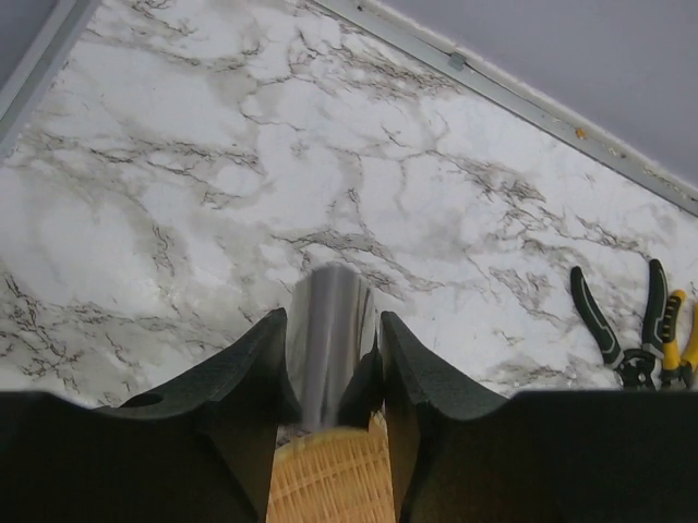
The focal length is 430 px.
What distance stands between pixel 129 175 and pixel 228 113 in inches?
3.75

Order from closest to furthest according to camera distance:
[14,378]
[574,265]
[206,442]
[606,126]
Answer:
1. [206,442]
2. [14,378]
3. [574,265]
4. [606,126]

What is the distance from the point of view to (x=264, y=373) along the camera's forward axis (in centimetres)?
10.5

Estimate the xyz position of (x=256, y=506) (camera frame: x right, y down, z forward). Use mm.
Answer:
(-22, 56, 99)

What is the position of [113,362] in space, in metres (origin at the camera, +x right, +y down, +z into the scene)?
(-0.175, 0.070, 0.311)

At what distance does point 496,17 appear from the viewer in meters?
0.40

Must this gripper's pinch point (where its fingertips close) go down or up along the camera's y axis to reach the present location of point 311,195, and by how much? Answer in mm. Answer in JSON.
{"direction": "up", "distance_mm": 80}

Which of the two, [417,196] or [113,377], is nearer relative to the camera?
[113,377]

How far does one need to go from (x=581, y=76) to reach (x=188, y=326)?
44.0 centimetres

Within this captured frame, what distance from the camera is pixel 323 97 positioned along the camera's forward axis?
1.267 ft

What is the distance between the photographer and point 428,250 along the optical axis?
0.39 metres

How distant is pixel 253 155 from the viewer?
36.1 centimetres

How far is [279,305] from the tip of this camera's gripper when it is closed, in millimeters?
207

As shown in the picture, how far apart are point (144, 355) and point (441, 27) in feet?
1.33

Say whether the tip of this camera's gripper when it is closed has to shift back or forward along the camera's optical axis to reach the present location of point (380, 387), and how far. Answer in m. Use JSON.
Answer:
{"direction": "back", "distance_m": 0.024}

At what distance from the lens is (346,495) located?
1.093 ft

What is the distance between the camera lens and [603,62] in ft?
1.32

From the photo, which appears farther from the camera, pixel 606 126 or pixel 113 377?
pixel 606 126

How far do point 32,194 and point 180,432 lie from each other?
0.34m

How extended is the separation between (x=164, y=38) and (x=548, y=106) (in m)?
0.39

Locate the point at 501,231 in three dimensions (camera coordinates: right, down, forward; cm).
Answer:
(14.5, -3.4, 41.6)

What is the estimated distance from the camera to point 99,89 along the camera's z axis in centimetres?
33.5

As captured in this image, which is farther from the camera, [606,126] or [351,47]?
[606,126]

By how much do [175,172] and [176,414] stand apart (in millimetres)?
320

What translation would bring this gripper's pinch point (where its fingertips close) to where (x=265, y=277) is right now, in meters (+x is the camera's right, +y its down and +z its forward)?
(-0.064, -0.010, 0.200)

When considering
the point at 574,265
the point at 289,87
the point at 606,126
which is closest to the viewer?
the point at 289,87

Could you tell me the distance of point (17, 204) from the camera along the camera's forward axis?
0.31 m
